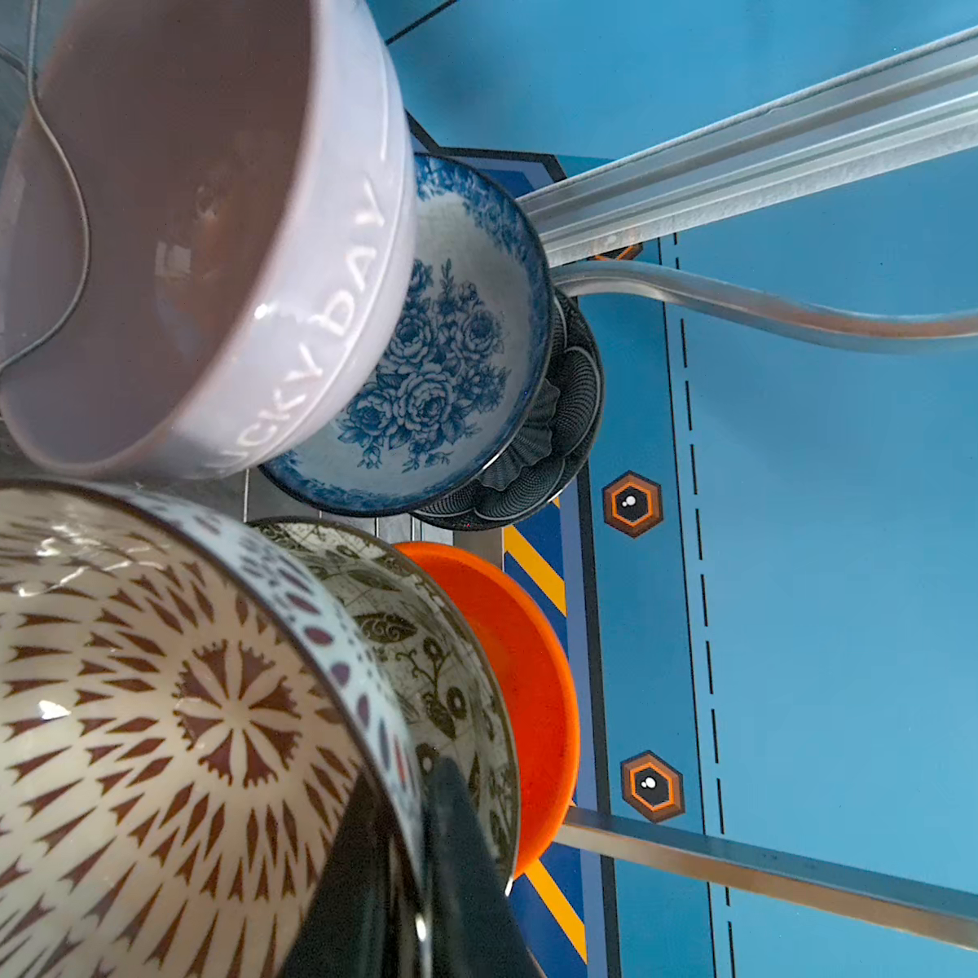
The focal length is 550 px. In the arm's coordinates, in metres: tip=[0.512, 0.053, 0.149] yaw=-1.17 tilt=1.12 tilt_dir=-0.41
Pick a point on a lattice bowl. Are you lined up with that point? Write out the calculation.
Lattice bowl: pixel (87, 720)
Spot straight below the gripper: (192, 738)
Gap right in the image ≈ -0.015 m
Gap up in the image ≈ 0.003 m
Image right, in the arm's axes = (cos(yaw), sin(yaw)) = (cos(-1.17), sin(-1.17)) = (0.390, -0.921)
Image up, in the arm's axes = (-sin(yaw), cos(yaw)) = (0.921, 0.390)
Move = gap right × image right + gap up × image up = -0.015 × (0.390, -0.921) + 0.003 × (0.921, 0.390) = (-0.003, 0.015) m
Goal = tip + move = (0.512, 0.053) + (-0.003, 0.015) = (0.509, 0.068) m
Length of the move = √((-0.003)² + 0.015²) = 0.015 m
Lined up (within 0.02 m)? 0.015 < 0.02, so yes
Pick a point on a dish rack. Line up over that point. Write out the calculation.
Dish rack: pixel (873, 889)
Spot straight below the gripper: (192, 738)
Gap right in the image ≈ 0.204 m
Gap up in the image ≈ -0.067 m
Image right, in the arm's axes = (cos(yaw), sin(yaw)) = (cos(-1.17), sin(-1.17)) = (0.390, -0.921)
Image up, in the arm's axes = (-sin(yaw), cos(yaw)) = (0.921, 0.390)
Move = gap right × image right + gap up × image up = 0.204 × (0.390, -0.921) + (-0.067) × (0.921, 0.390) = (0.018, -0.214) m
Goal = tip + move = (0.512, 0.053) + (0.018, -0.214) = (0.530, -0.161) m
Length of the move = √(0.018² + (-0.214)²) = 0.215 m
Lined up before the move (within 0.02 m)? 0.215 ≥ 0.02, so no
